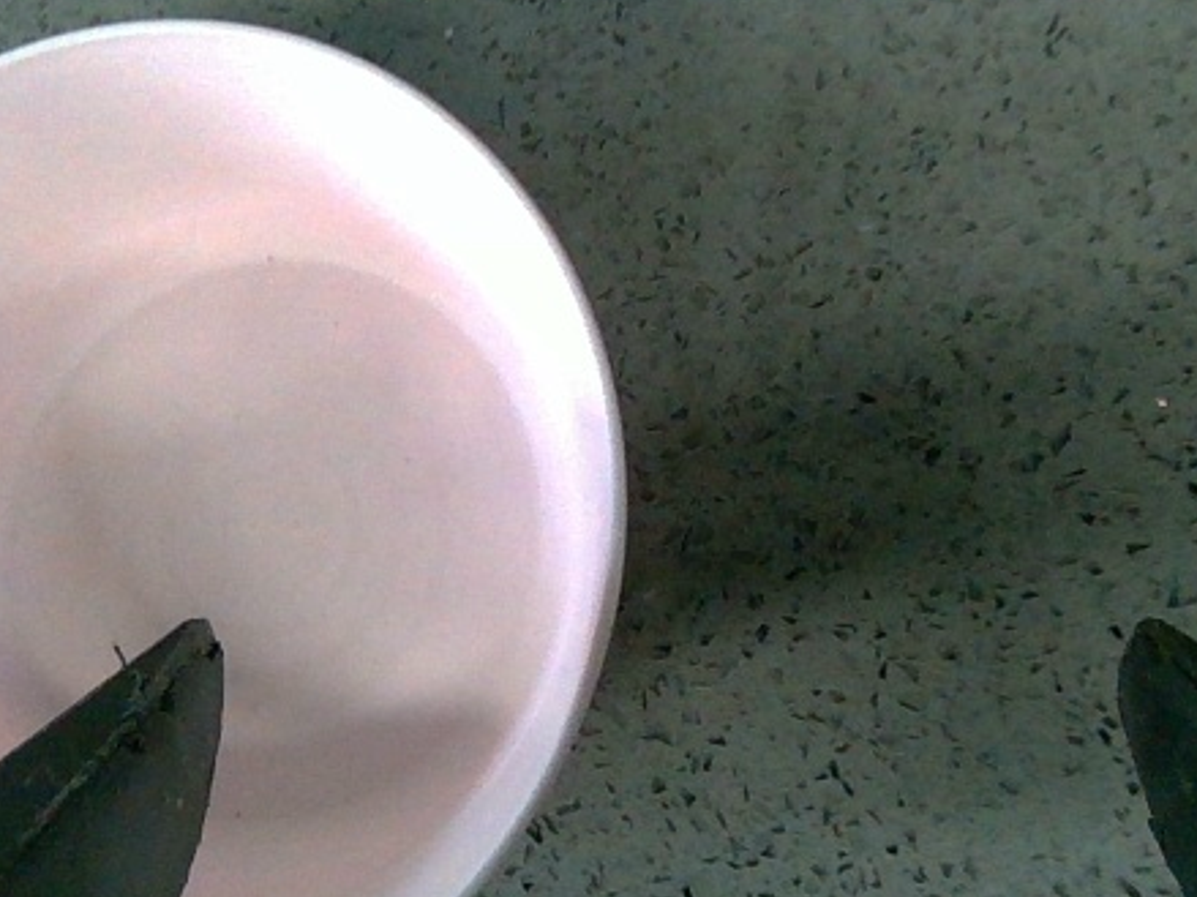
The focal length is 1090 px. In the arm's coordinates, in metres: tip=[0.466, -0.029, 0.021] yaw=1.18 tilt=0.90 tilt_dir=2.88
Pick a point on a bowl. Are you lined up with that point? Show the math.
Bowl: pixel (173, 325)
Spot straight below the gripper: (696, 708)
Offset right in the image ≈ -0.078 m
Offset up in the image ≈ 0.056 m
Image right, in the arm's axes = (cos(yaw), sin(yaw)) = (cos(1.18), sin(1.18)) = (0.381, 0.925)
Image up, in the arm's axes = (-sin(yaw), cos(yaw)) = (-0.925, 0.381)
Move = offset right × image right + offset up × image up = -0.078 × (0.381, 0.925) + 0.056 × (-0.925, 0.381) = (-0.082, -0.051) m
New position = tip + move = (0.466, -0.029) + (-0.082, -0.051) = (0.384, -0.080) m
Length of the move = √((-0.082)² + (-0.051)²) = 0.097 m
Lined up (within 0.02 m)? 0.097 ≥ 0.02, so no
